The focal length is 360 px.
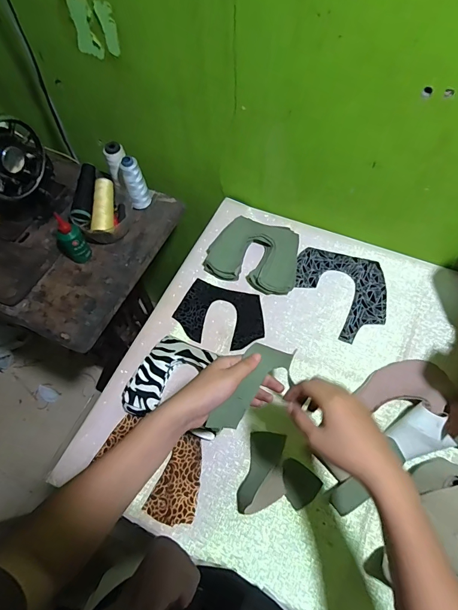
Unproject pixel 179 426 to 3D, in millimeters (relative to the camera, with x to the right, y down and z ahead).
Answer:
(-52, 129, 380)

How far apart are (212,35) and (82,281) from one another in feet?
1.52

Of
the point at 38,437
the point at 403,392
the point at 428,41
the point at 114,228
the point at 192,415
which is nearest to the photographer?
the point at 192,415

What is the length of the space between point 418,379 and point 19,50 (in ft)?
3.01

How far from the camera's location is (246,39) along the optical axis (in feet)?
1.68

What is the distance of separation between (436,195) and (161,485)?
0.61 meters

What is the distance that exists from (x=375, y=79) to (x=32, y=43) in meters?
0.60

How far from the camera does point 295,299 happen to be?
2.169 ft

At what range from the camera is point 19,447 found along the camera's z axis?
124.1cm

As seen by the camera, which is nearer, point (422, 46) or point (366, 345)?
point (422, 46)

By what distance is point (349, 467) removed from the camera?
0.33 meters

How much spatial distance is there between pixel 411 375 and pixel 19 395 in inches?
51.95

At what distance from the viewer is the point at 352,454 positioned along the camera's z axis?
32.8cm

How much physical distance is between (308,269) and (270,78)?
0.32 metres

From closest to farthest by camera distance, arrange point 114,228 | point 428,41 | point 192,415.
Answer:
point 192,415 < point 428,41 < point 114,228

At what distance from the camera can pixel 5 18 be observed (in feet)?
2.06

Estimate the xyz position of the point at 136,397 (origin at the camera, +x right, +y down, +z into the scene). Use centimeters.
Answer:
(-14.5, 14.5, 55.7)

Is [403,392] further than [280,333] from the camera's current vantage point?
No

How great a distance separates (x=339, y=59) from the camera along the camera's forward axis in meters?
0.48

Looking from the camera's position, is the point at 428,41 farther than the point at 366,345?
No

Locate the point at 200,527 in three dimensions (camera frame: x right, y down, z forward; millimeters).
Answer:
(-40, 312, 497)

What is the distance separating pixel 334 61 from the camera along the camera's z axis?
0.48 m

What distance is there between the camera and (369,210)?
0.65 metres
